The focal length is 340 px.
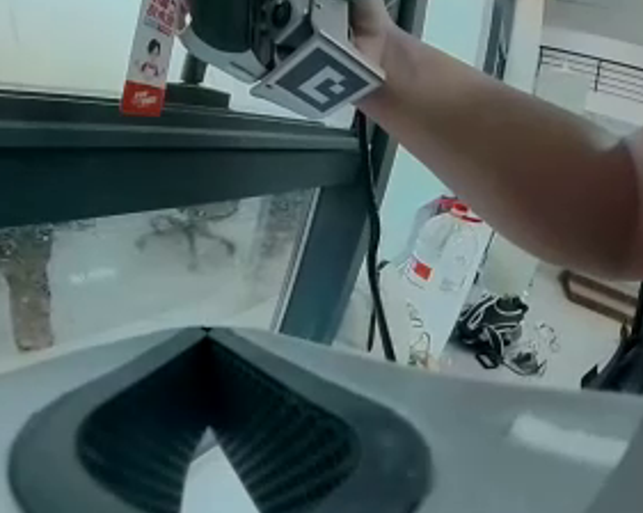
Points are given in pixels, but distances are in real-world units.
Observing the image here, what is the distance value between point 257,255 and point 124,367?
0.651 m

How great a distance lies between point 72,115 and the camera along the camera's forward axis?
0.636 feet

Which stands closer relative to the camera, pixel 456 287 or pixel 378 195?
pixel 378 195

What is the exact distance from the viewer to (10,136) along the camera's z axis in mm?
155

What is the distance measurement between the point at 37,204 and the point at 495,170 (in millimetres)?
344

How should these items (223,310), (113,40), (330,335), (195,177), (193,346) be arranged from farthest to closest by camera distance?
1. (330,335)
2. (223,310)
3. (195,177)
4. (113,40)
5. (193,346)

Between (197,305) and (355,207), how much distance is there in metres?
0.376

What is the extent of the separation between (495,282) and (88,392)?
3.796m

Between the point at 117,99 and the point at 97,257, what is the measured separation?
23.4 cm

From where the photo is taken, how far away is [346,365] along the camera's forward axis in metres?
0.097

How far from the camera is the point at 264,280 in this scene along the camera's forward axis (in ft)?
2.649

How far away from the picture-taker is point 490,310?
2.449 m

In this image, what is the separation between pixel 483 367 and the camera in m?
2.209

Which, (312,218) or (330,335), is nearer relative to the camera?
(312,218)

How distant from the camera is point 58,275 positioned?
346 mm

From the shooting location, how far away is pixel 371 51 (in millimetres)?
212

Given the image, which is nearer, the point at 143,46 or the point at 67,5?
the point at 143,46

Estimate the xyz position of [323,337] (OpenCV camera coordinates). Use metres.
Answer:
(0.009, 0.204, 0.919)

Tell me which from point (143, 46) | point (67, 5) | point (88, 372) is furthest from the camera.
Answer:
point (67, 5)

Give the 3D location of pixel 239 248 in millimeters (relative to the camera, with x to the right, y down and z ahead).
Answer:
(-154, -12, 655)

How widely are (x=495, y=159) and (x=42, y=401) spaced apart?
0.927 feet

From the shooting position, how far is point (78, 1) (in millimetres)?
190

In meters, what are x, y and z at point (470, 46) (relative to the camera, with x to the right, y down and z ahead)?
(0.843, -1.014, 1.626)
